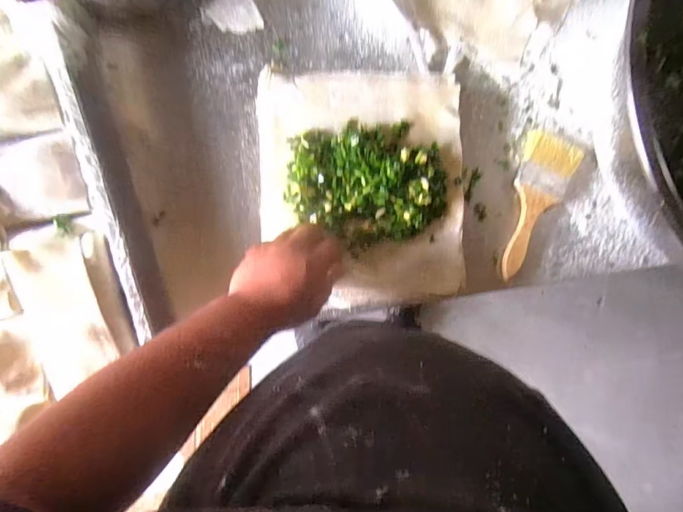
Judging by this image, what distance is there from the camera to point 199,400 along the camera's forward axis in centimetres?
37.1

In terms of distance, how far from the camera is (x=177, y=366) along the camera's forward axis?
350 mm

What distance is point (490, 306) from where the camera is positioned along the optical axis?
1.41 meters

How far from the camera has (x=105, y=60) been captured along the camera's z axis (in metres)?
0.54

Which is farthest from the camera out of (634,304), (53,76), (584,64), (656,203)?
(634,304)

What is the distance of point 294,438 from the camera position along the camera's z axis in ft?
0.86

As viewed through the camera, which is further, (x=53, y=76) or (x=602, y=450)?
(x=602, y=450)

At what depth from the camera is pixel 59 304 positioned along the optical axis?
464 mm

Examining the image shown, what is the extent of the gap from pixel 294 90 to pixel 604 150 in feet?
1.37

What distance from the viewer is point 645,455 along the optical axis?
1324 mm

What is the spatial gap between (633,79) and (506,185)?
0.19 meters

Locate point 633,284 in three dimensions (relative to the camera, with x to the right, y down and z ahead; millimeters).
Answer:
(965, 94, 1338)

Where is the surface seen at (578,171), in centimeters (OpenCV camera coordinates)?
(32.2, -11.4, 55.4)

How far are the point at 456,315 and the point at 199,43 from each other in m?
1.14

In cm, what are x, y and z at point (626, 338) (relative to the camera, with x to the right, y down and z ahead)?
(95.6, 27.6, 135.8)

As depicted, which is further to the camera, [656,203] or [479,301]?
[479,301]

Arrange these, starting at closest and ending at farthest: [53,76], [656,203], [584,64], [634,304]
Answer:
[656,203], [53,76], [584,64], [634,304]

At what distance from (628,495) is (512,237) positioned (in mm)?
1342

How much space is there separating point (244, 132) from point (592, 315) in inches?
53.14

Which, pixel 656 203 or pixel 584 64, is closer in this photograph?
pixel 656 203

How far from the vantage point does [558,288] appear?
1.39m

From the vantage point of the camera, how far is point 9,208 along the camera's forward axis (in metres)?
0.49

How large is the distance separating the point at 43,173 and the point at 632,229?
0.74 meters
